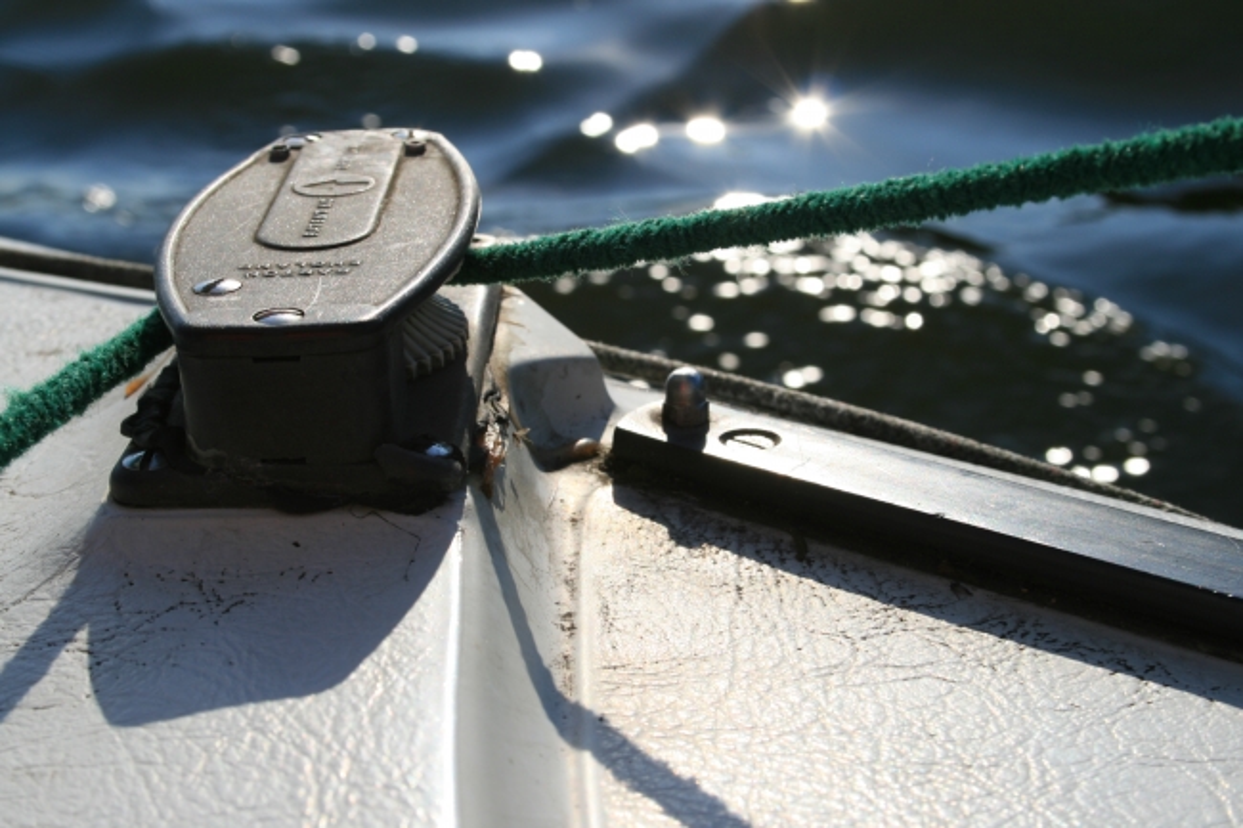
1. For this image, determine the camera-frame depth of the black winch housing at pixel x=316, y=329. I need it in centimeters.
36.5 centimeters
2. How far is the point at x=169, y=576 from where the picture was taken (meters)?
0.375 meters
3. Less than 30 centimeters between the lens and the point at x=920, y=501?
No
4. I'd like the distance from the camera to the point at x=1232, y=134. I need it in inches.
13.4 inches
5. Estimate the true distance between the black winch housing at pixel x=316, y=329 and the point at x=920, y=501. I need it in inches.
5.1 inches
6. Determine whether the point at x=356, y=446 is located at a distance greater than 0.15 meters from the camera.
Yes
